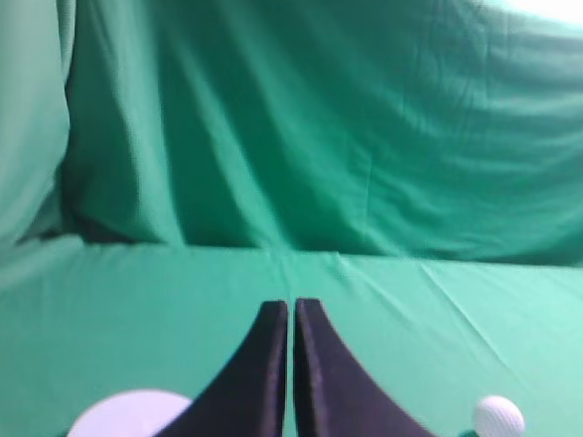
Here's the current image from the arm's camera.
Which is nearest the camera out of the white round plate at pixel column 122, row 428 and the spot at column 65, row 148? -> white round plate at pixel column 122, row 428
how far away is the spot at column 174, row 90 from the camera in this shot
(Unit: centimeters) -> 67.5
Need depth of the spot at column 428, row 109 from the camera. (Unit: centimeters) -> 74.7
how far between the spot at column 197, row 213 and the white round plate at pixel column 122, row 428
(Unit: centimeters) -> 40.9
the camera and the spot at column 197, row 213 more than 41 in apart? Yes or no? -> no
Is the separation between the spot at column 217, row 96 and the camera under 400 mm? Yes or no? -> no
